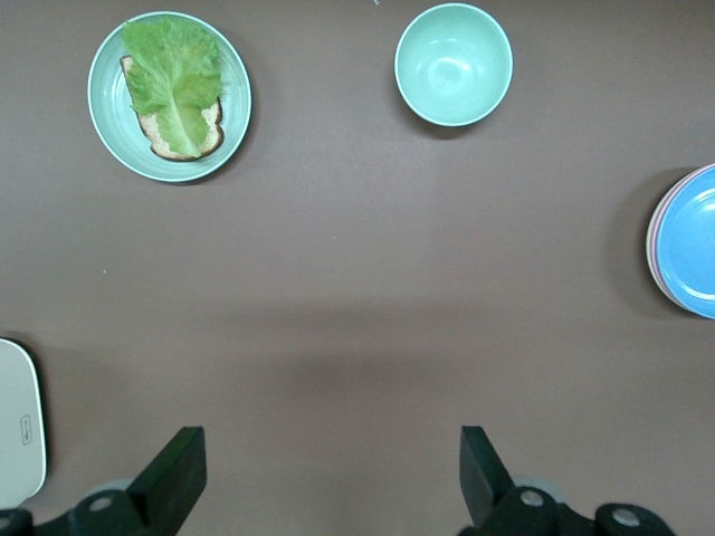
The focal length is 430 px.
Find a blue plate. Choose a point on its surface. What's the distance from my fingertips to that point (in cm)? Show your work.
Where the fingertips would meet: pixel (333, 436), depth ≈ 16.4 cm
Blue plate: pixel (686, 229), depth ≈ 54.6 cm
Ahead = object depth - fingertip depth = 54.6 - 16.4 = 38.2 cm
Right of the fingertips ≈ 42.4 cm
Down from the fingertips ≈ -11.7 cm
Straight-line distance = √(ahead² + right² + down²) = √(38.2² + 42.4² + (-11.7)²) = 58.3 cm
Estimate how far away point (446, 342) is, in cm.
58.2
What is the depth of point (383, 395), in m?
0.592
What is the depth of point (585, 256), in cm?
56.7
